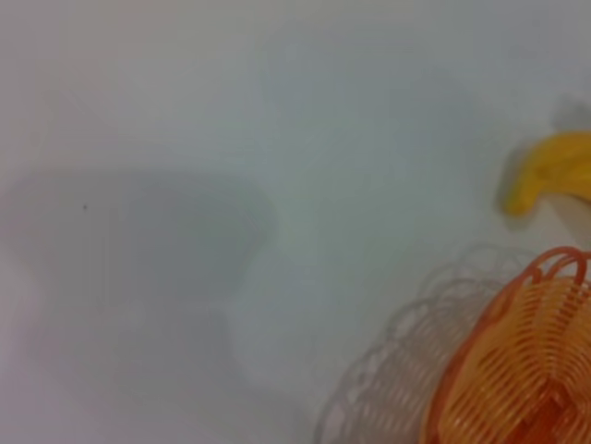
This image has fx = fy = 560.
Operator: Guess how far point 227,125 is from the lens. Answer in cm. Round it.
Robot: Around 27 cm
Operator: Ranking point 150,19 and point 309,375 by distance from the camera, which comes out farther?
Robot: Point 150,19
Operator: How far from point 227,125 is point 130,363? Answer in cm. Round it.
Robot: Around 12 cm
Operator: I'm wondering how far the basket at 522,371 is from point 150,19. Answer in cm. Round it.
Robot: Around 24 cm
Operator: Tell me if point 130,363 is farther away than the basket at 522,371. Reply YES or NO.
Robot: NO
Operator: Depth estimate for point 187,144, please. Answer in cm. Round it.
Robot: Around 25 cm
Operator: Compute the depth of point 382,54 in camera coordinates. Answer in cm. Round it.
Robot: Around 34 cm
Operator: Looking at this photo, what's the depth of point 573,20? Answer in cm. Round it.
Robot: Around 45 cm
